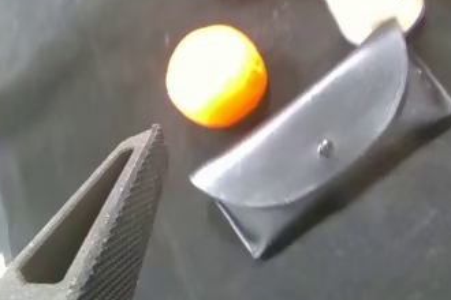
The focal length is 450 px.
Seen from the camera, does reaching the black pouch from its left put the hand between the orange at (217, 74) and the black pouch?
Yes
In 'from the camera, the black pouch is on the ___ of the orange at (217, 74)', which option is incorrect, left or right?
Left
